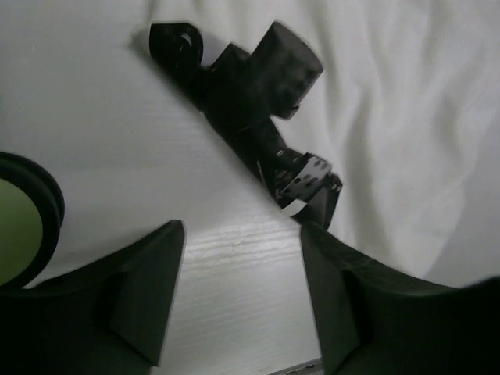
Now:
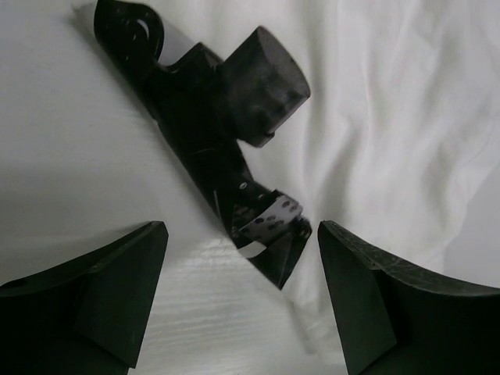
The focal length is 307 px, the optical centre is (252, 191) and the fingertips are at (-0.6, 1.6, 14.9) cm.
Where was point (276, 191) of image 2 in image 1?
[308, 154]
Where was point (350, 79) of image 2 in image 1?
[355, 50]
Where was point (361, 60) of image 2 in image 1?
[361, 33]
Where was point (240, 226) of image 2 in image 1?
[282, 188]
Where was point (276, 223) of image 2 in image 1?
[311, 180]
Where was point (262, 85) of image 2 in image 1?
[283, 68]
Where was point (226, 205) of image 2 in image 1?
[269, 172]
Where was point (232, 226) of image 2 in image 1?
[275, 189]
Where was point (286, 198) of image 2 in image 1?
[316, 158]
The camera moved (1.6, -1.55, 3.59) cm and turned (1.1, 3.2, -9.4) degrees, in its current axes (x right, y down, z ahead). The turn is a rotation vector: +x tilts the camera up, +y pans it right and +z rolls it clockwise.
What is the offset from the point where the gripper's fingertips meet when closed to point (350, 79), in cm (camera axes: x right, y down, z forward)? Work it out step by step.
Match in image 1: (355, 50)
Lens distortion: small
Corrected for the turn = (355, 50) rotated by (-1.1, -3.2, 9.4) degrees = (356, 76)
Disparity in x = 356 - 350 = 6 px, too small to triangulate
Estimated depth: about 17.2 cm
Right of the camera: about 5.6 cm
Down from the camera: about -6.4 cm
From the fingertips = (right, down, depth) - fingertips = (5.6, -6.4, 17.2) - (-0.6, 1.6, 14.9) = (6.2, -8.0, 2.3) cm
Between the fingers? no
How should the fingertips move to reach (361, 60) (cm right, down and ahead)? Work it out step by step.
Match in image 1: (361, 33)
Lens distortion: small
Corrected for the turn = (361, 33) rotated by (-1.1, -3.2, 9.4) degrees = (364, 61)
Disparity in x = 364 - 361 = 3 px, too small to triangulate
Estimated depth: about 17.2 cm
Right of the camera = (x - centre x) * depth / focal length = (361 - 252) * 17.2 / 307 = 6.1 cm
Down from the camera = (y - centre y) * depth / focal length = (60 - 191) * 17.2 / 307 = -7.3 cm
From the fingertips = (right, down, depth) - fingertips = (6.1, -7.3, 17.2) - (-0.6, 1.6, 14.9) = (6.7, -8.9, 2.3) cm
Between the fingers? no
